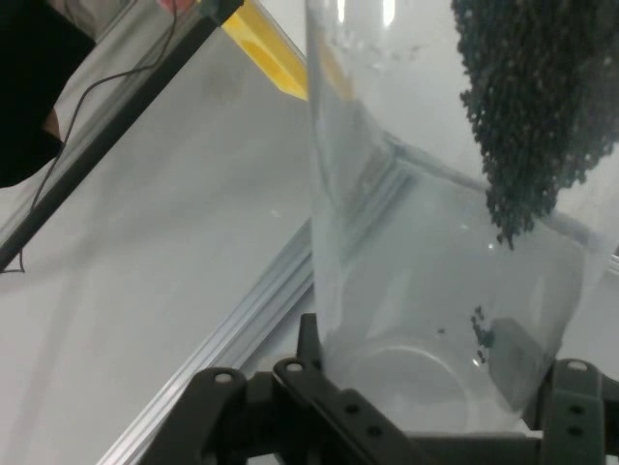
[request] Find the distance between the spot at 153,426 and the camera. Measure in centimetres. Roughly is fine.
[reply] Approx. 95 centimetres
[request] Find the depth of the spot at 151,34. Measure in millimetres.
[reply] Approx. 2398 millimetres
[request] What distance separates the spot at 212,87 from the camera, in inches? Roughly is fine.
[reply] Approx. 64 inches
